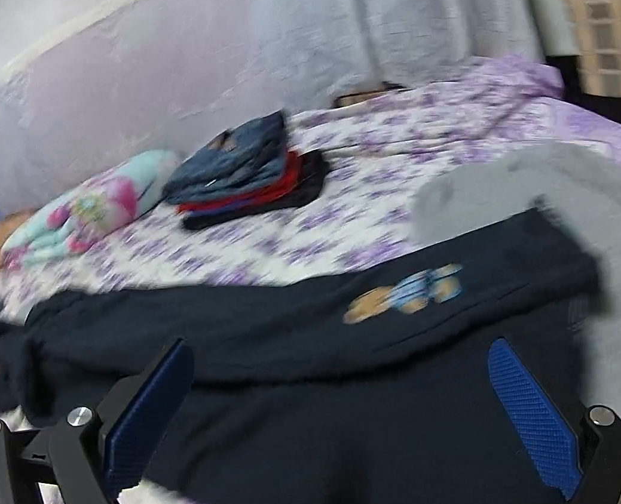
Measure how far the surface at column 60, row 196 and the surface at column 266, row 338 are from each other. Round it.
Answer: Around 1.21 m.
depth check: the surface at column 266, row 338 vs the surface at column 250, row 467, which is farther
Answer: The surface at column 266, row 338.
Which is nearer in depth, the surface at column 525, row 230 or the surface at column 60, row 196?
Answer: The surface at column 525, row 230 is the nearer one.
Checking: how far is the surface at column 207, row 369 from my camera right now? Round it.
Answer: Somewhere near 0.24 m.
